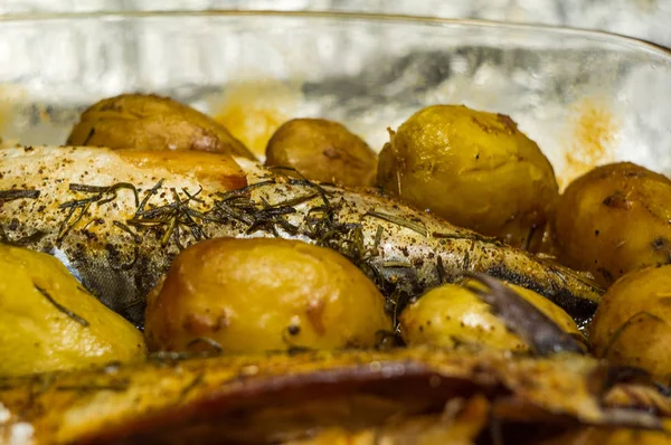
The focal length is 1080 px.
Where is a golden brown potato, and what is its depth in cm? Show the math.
Location: (263, 299)
Opposite edges: (149, 296), (384, 301)
Apparent span = √((384 − 149)² + (301 − 296)²) = 235 px
Real span ≈ 5.7 cm
Distance = focal length × real span / apparent span = 1080 × 5.7 / 235 = 26.2 cm
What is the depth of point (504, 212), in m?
0.336
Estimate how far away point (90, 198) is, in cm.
31.1
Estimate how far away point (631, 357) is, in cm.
27.2
